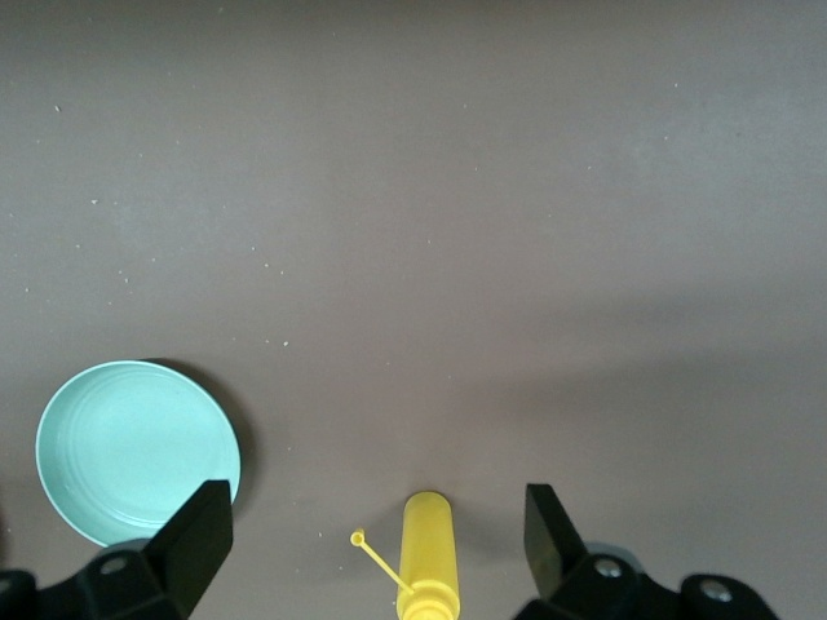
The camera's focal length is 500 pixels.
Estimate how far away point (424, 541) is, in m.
0.420
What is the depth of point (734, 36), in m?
0.434
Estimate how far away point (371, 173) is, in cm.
45.8
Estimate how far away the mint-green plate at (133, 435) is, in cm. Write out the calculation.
Physical size ~ 19.5 cm
Edges: (44, 488), (218, 406)
Size in pixels = sqrt((218 - 44)**2 + (488 - 406)**2) = 192 px
Distance from the camera = focal length * physical size / size in pixels = 500 * 19.5 / 192 = 50.8 cm
